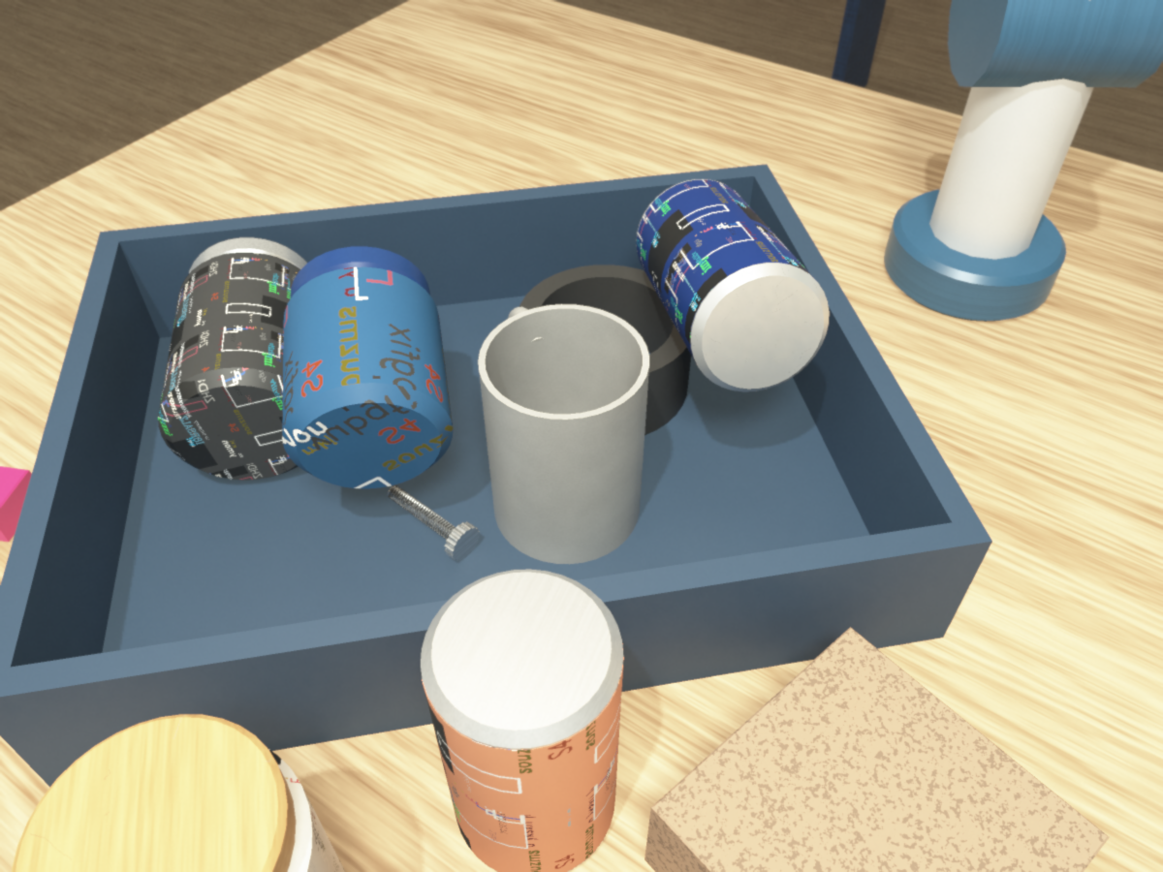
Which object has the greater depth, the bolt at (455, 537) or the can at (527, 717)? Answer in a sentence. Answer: The bolt sits farther back.
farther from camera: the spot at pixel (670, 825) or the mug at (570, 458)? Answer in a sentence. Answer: It would be the mug at (570, 458).
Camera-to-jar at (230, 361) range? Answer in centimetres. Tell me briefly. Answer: 46.1 cm, roughly.
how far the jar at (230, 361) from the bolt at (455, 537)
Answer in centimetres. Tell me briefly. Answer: Looks like 13.8 cm.
